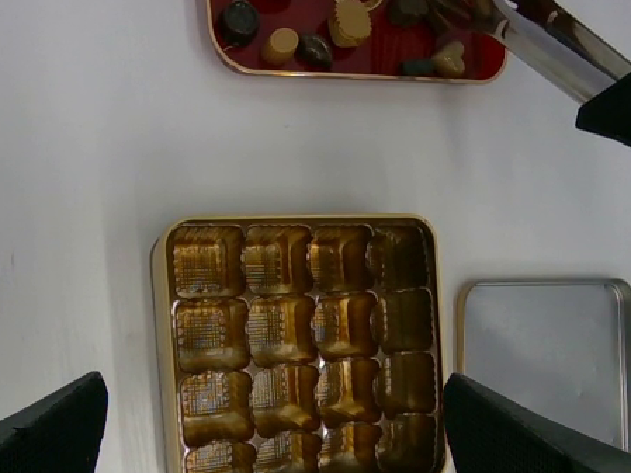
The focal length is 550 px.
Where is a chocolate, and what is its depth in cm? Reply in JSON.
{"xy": [239, 21], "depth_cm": 36.1}
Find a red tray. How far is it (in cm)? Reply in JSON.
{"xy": [302, 11], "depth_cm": 38.9}
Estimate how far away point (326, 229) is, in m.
0.357
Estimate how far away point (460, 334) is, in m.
0.435
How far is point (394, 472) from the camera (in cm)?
36.8
